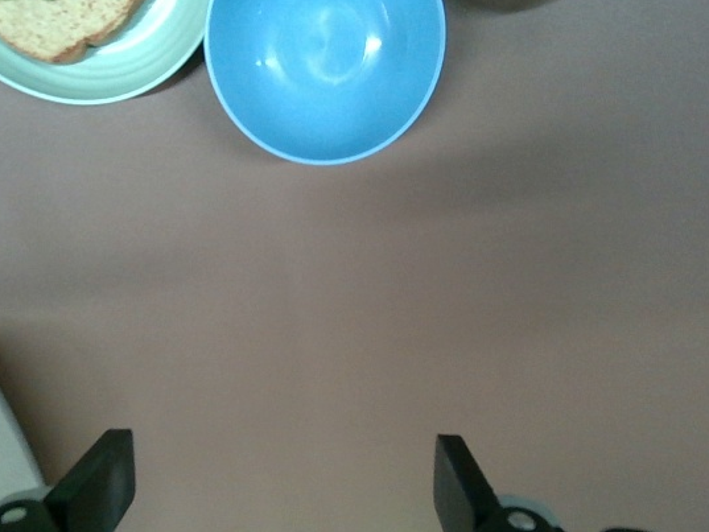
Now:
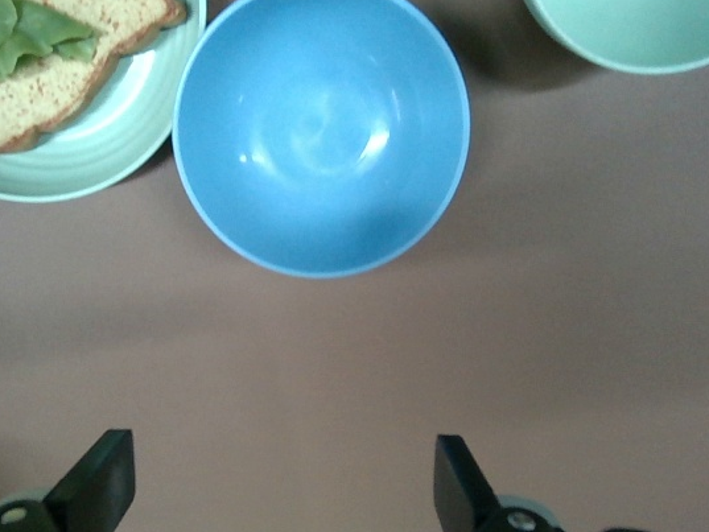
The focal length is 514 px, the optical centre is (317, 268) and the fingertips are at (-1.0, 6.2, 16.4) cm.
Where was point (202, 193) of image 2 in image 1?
[228, 95]
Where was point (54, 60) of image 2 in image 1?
out of view
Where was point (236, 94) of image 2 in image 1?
[255, 11]
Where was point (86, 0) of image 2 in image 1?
out of view
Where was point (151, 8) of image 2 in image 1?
out of view
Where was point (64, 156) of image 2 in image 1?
[107, 67]
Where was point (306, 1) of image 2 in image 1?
out of view
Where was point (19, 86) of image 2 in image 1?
[72, 2]
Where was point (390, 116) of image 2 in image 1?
[381, 30]
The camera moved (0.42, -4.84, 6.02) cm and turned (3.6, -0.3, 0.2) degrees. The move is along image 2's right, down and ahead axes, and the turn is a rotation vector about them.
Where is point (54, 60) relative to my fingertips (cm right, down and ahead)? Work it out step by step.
In image 1: out of view, so can't triangulate
Estimated depth ≈ 25.2 cm
Right of the camera = (x − centre x) × depth ÷ focal length = (54 − 317) × 25.2 ÷ 514 = -12.9 cm
Down from the camera = (y − centre y) × depth ÷ focal length = (60 − 268) × 25.2 ÷ 514 = -10.2 cm
Offset = (right, down, depth) − fingertips = (-12.9, -10.2, 25.2) − (-1.0, 6.2, 16.4) = (-11.9, -16.4, 8.8) cm
If I closed now, would that point be between the fingertips? no
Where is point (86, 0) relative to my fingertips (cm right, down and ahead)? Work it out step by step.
In image 1: out of view, so can't triangulate
Estimated depth ≈ 24.2 cm
Right of the camera ≈ -11.0 cm
Down from the camera ≈ -12.8 cm
Offset = (right, down, depth) − fingertips = (-11.0, -12.8, 24.2) − (-1.0, 6.2, 16.4) = (-10.0, -19.0, 7.8) cm
If I closed now, would that point be between the fingertips? no
